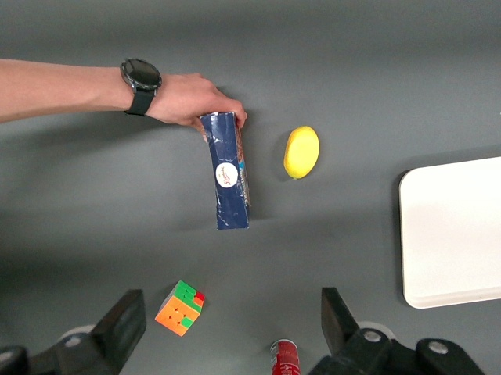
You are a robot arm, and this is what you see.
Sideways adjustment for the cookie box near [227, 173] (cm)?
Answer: left by 2.2 cm
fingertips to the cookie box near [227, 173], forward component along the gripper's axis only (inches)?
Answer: 10.7 in
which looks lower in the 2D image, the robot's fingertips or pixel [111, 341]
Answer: pixel [111, 341]
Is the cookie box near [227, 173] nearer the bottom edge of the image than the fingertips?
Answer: no
